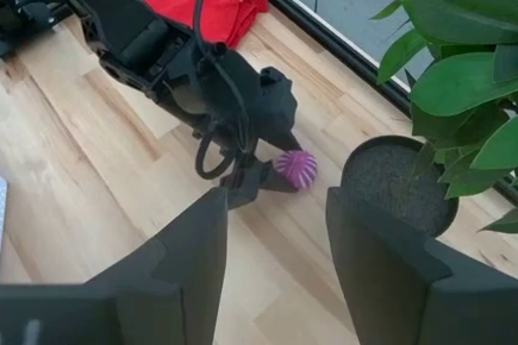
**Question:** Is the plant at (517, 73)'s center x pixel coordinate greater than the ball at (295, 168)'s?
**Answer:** yes

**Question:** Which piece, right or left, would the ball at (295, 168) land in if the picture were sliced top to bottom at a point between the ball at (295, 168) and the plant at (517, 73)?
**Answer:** left

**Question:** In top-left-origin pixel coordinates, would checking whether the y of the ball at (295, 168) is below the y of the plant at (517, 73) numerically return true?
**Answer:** no

